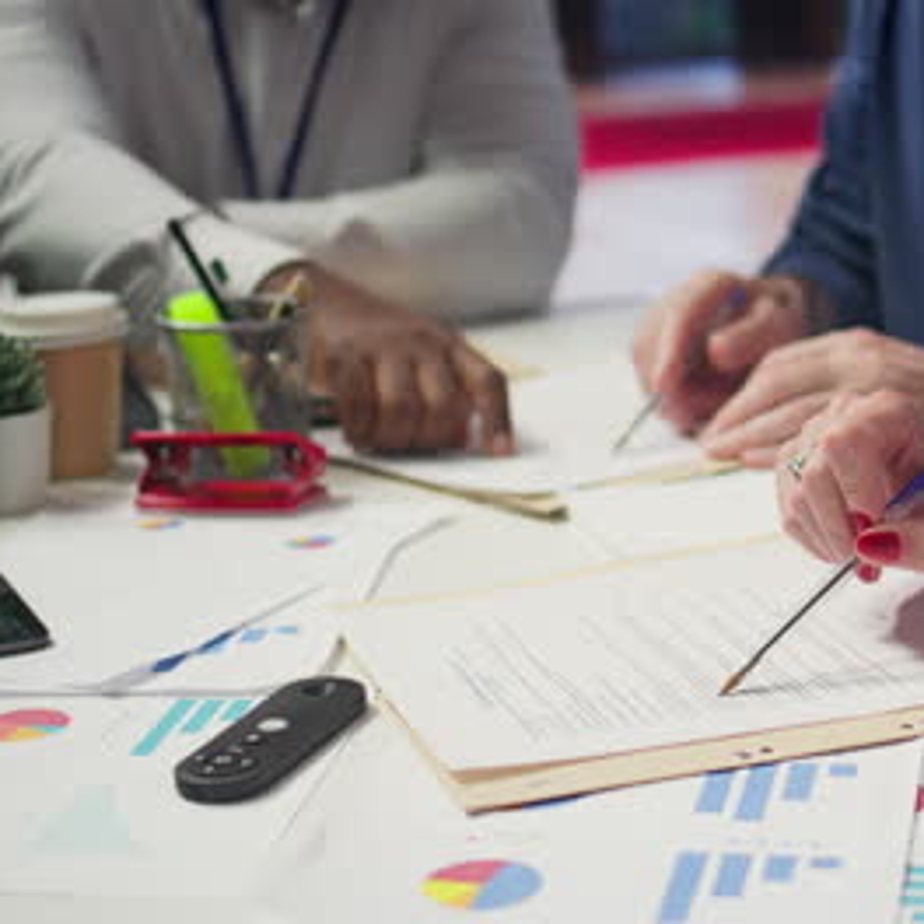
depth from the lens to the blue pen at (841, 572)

Roughly 100.9 centimetres

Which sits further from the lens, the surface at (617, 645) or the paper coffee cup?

The paper coffee cup

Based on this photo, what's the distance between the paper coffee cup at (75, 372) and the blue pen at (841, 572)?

Roughly 44.7 centimetres

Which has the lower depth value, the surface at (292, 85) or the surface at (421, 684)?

The surface at (421, 684)

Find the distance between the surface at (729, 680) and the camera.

Roughly 95.0 centimetres

